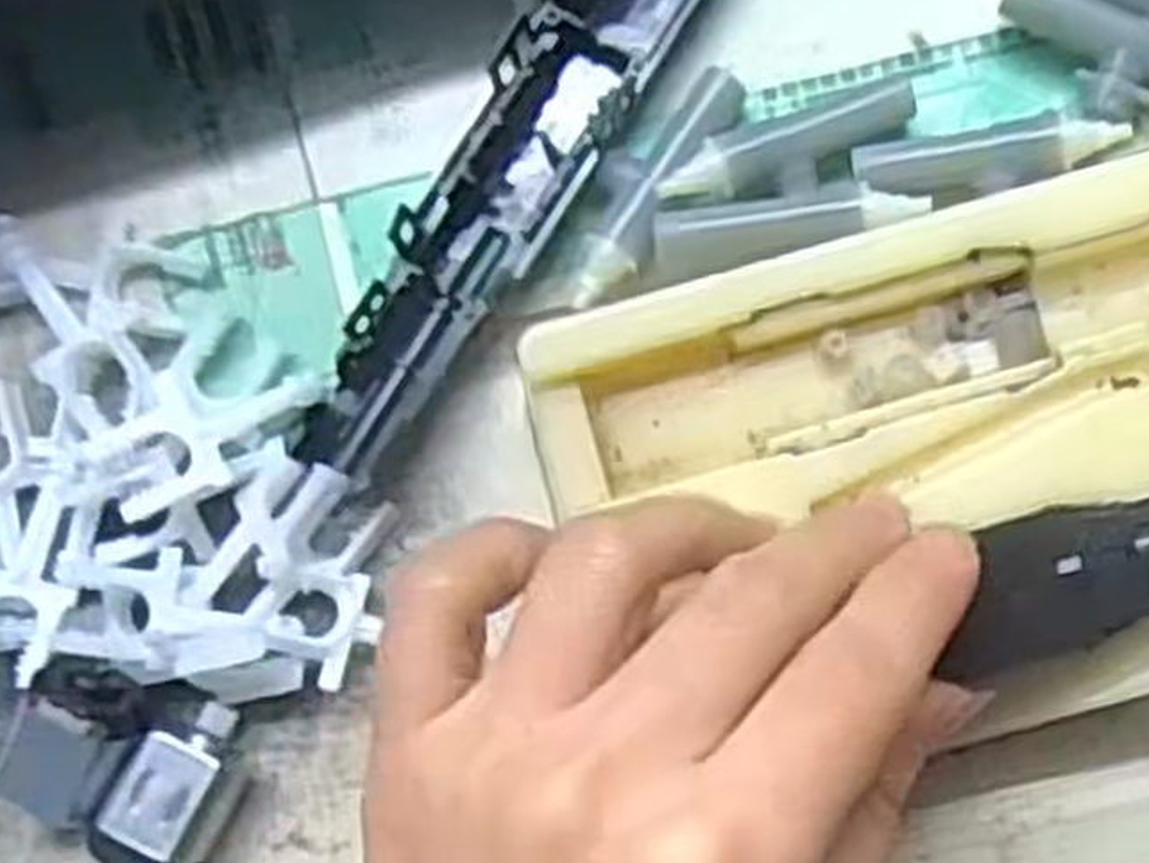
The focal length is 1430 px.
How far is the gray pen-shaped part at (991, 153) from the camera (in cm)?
25.4
